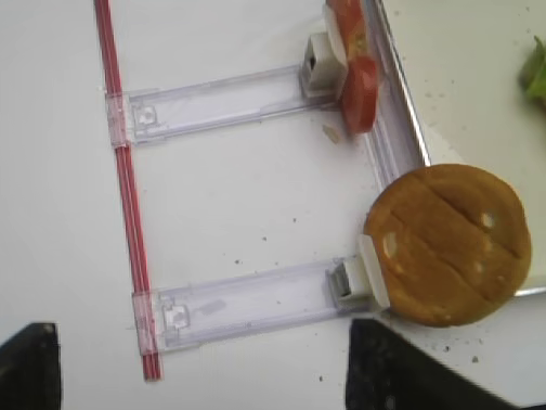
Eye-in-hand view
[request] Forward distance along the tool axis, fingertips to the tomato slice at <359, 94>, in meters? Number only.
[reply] 0.205
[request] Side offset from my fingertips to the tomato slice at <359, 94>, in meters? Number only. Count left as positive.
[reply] -0.091
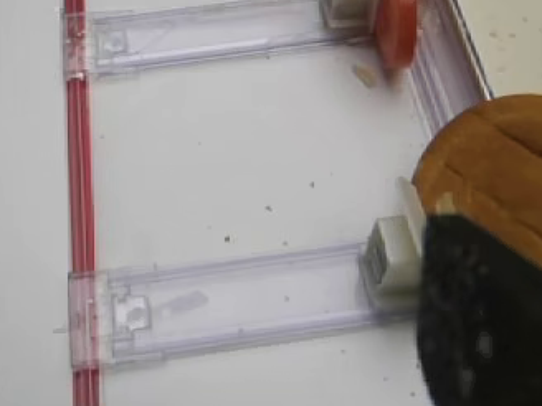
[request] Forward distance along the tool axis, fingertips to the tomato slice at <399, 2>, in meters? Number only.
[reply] 0.231
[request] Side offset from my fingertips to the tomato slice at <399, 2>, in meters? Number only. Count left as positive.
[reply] -0.086
